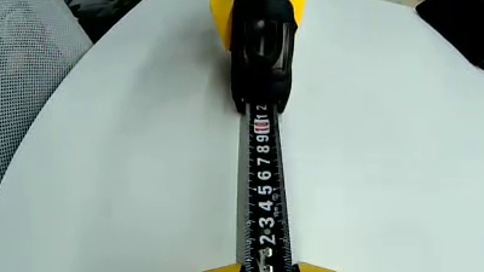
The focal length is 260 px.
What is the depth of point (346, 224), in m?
0.16
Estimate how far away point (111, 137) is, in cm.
19.4
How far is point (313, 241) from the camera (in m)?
0.15
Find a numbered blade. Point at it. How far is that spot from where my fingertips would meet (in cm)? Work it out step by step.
Where the fingertips would meet: at (278, 254), depth ≈ 12.5 cm
Numbered blade: at (268, 232), depth ≈ 12.3 cm
Forward = object depth - fingertip depth = 12.3 - 12.5 = -0.2 cm
Right of the fingertips ≈ -0.5 cm
Down from the fingertips ≈ -1.4 cm
Distance = √(forward² + right² + down²) = √((-0.2)² + (-0.5)² + (-1.4)²) = 1.5 cm
